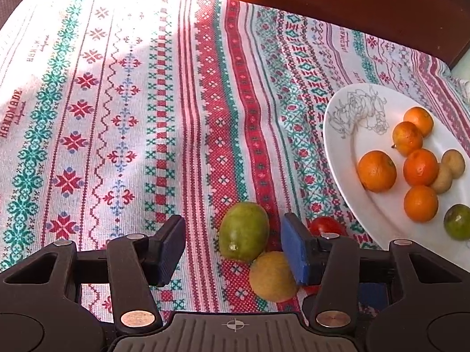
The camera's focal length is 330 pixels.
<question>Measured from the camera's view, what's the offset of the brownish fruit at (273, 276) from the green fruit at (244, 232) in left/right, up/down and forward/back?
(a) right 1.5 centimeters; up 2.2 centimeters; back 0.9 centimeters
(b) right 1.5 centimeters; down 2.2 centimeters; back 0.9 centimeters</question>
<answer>b</answer>
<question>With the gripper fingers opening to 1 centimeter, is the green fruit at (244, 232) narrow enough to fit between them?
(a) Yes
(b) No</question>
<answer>b</answer>
